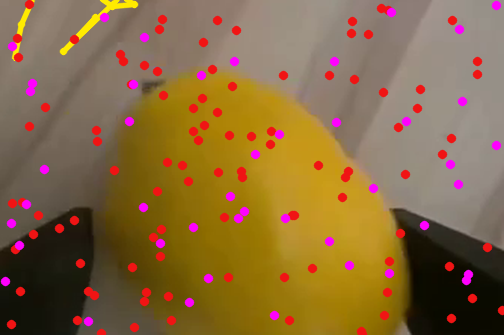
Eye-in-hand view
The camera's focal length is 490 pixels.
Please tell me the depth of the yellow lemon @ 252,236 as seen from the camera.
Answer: 7.8 cm
